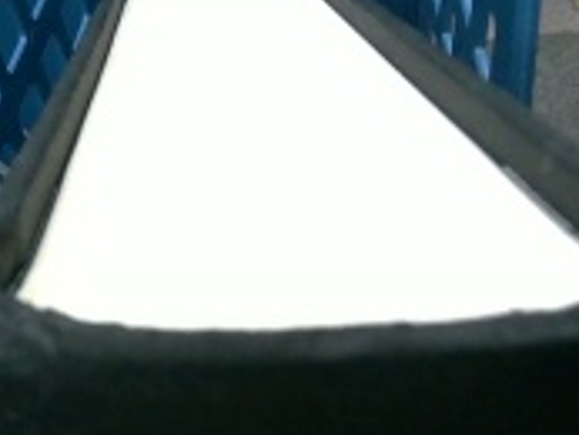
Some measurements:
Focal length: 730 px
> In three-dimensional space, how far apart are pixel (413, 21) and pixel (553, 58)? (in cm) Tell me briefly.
Around 134.9 centimetres, point to point.
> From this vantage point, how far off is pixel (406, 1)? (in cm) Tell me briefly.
Roughly 19.0 centimetres.
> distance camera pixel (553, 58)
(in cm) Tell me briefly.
Depth: 144.2 centimetres.
